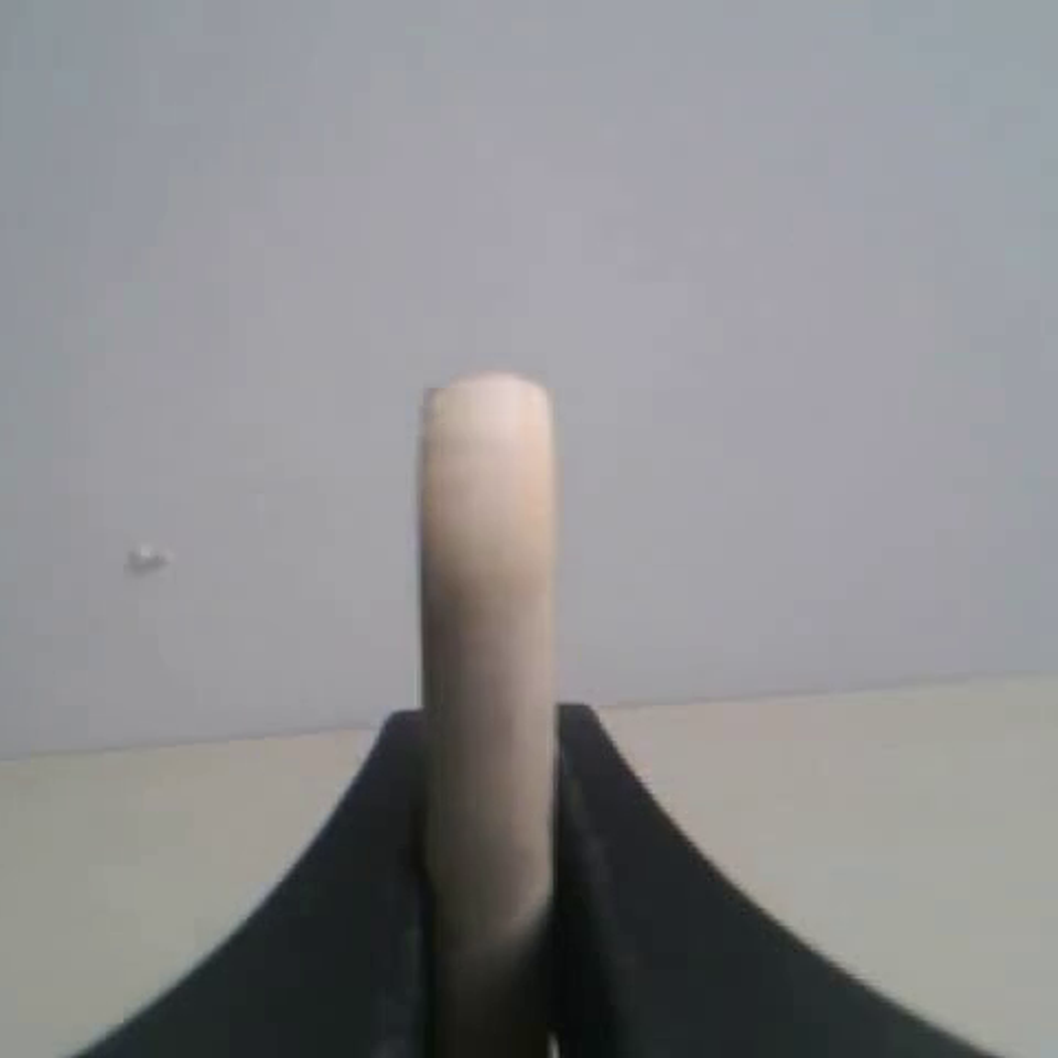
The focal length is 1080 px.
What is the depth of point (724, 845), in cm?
45.3
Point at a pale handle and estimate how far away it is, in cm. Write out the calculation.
Position in the image: (490, 662)
Endpoints: (421, 717), (556, 716)
Span in the image = √((556 − 421)² + (717 − 716)²) = 135 px
Actual span ≈ 1.1 cm
Depth = focal length × actual span / span in the image = 1080 × 1.1 / 135 = 8.8 cm
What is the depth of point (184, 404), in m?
0.58
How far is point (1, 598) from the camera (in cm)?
67.5
